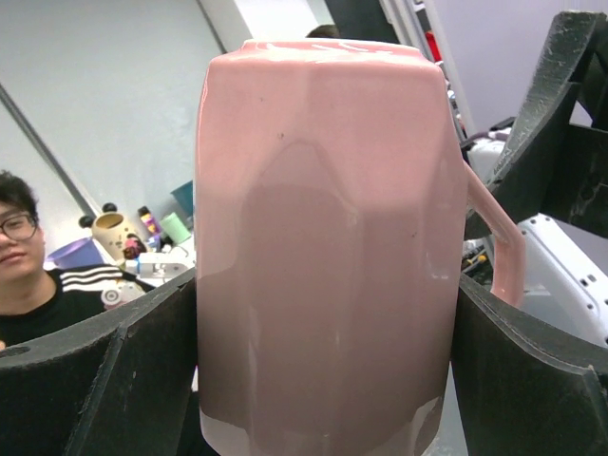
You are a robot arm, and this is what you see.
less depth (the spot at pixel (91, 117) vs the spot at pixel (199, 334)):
The spot at pixel (199, 334).
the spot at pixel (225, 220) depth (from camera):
9.6 cm.
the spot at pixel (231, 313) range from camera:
10.1 cm.
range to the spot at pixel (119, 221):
273.5 cm.
